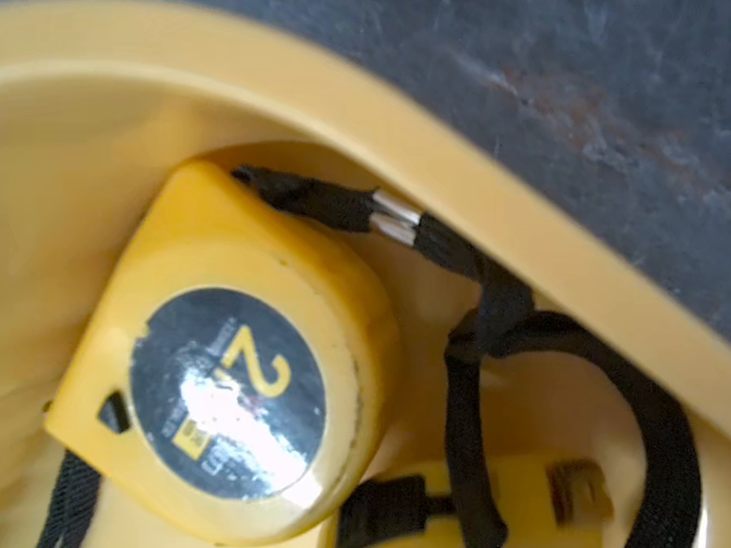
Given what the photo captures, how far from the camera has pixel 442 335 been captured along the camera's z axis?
0.113m

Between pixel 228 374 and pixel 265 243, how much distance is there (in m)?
0.021

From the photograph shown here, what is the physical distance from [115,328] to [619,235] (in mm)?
95

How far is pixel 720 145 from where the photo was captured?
0.326 feet

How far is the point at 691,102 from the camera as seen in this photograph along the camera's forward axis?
0.099 metres

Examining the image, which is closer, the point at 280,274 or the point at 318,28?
the point at 280,274

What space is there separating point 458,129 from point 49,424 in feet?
0.301

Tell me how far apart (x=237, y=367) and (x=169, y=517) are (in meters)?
0.030

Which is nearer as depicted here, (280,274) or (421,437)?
(280,274)

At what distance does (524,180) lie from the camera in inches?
4.27

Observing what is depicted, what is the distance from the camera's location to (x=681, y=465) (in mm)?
99

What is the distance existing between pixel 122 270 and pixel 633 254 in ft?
0.311

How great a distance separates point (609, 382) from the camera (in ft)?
0.353

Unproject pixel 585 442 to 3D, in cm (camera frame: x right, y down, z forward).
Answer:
(4.8, 3.4, 11.1)

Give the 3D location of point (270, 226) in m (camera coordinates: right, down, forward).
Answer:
(-0.015, -0.007, 0.094)

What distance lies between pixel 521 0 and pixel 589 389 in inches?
2.83

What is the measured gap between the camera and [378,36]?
11.0cm

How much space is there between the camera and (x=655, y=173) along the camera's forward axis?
0.337 ft

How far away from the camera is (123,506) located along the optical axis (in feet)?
0.463

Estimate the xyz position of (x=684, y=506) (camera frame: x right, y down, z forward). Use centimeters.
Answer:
(6.4, 4.3, 9.8)
